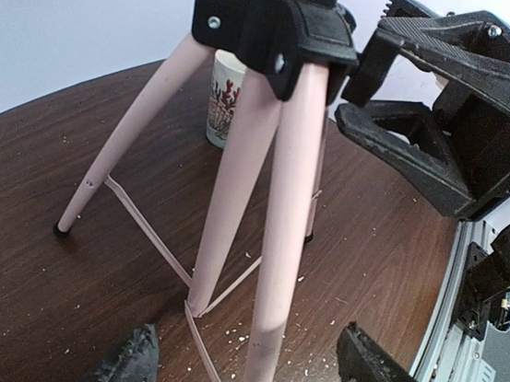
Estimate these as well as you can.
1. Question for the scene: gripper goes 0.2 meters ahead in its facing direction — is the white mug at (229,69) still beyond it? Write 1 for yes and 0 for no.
1
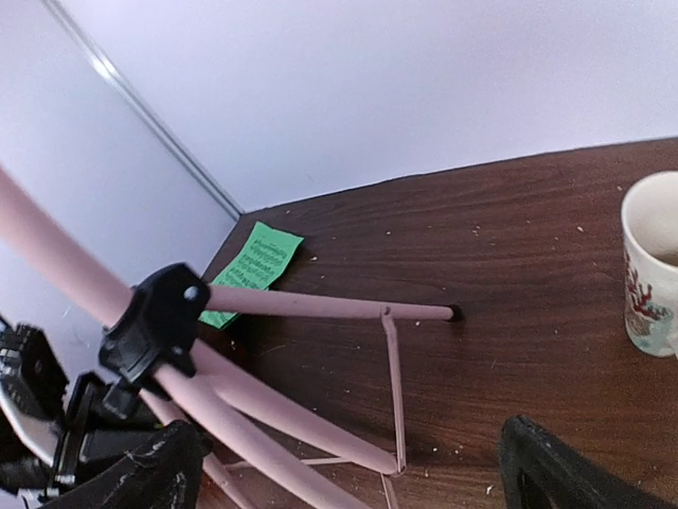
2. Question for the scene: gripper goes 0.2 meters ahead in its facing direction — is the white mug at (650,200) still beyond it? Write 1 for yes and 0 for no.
0
